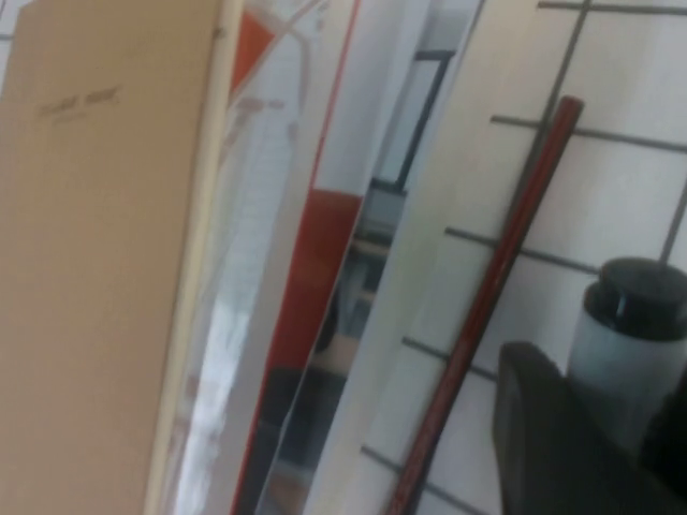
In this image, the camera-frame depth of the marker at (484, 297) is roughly 8.3 in.
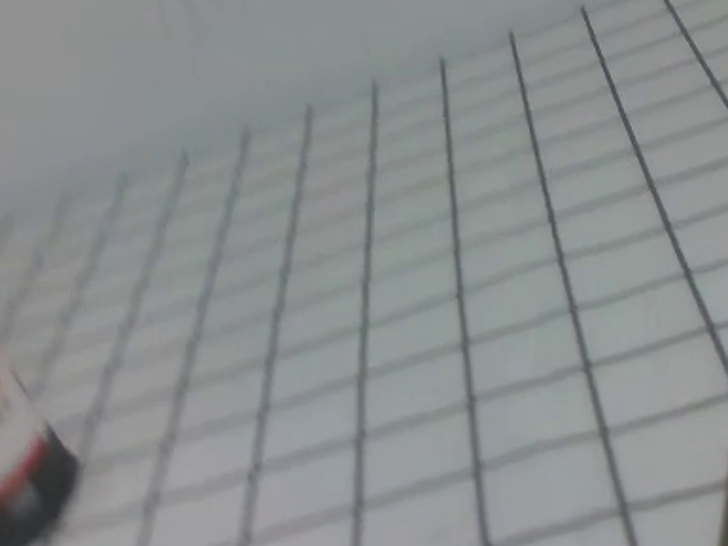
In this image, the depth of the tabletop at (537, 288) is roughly 19.2 in.
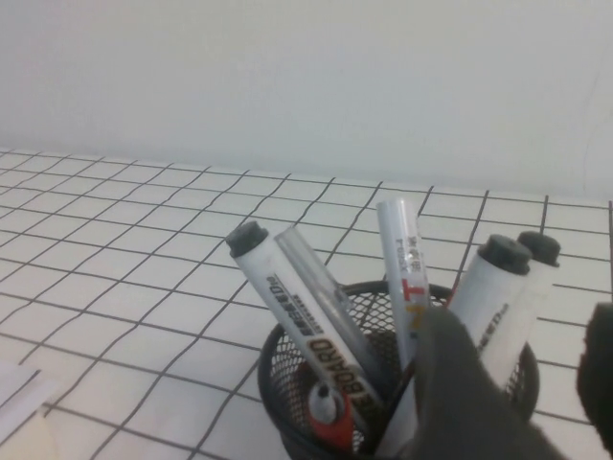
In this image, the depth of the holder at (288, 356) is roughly 8.5 in.
